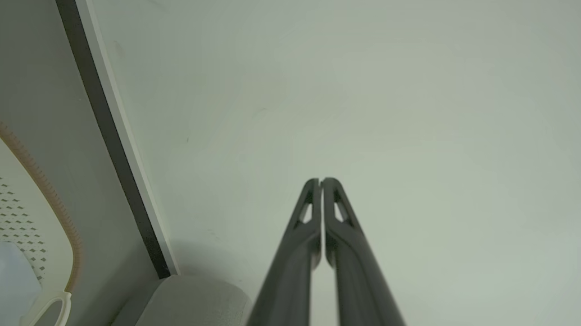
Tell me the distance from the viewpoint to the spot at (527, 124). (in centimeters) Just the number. 53.9
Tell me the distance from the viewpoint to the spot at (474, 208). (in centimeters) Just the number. 65.3
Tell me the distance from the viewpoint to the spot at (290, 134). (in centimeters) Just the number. 61.9
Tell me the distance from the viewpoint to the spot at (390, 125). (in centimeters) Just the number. 58.3
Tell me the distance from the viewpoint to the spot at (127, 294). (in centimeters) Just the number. 74.6
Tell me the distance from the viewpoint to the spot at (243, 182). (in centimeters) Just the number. 69.3
